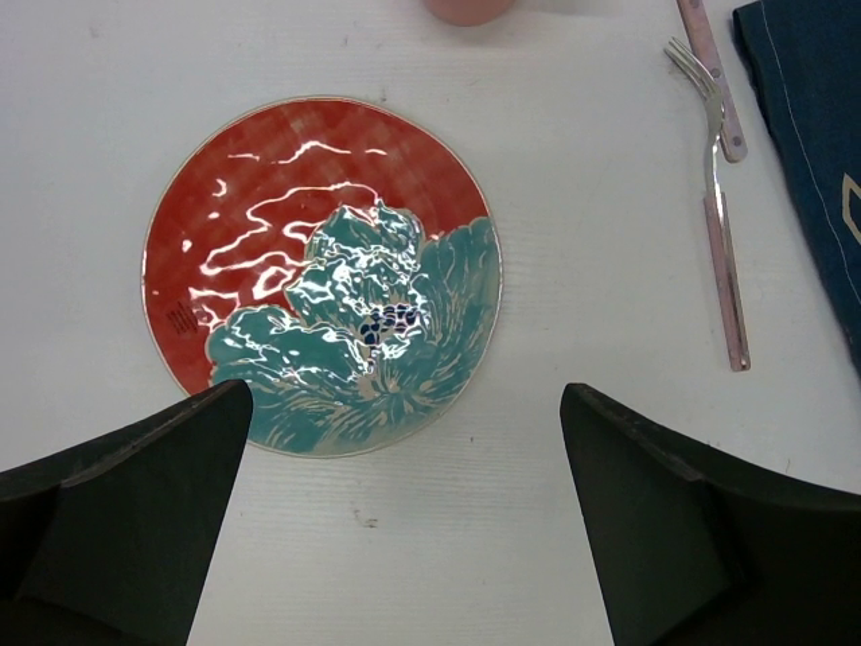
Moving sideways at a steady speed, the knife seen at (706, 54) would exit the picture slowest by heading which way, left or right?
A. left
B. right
A
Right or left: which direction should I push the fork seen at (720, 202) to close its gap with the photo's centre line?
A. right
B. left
B
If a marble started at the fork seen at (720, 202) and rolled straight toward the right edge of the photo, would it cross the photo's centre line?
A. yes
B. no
B
